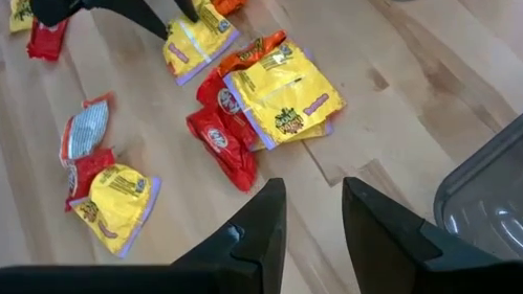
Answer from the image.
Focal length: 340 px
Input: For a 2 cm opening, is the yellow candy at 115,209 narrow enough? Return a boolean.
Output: false
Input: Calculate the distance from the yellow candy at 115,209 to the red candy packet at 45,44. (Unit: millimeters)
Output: 232 mm
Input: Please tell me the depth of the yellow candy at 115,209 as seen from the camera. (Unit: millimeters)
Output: 306 mm
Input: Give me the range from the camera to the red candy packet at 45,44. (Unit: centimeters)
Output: 39.3 cm
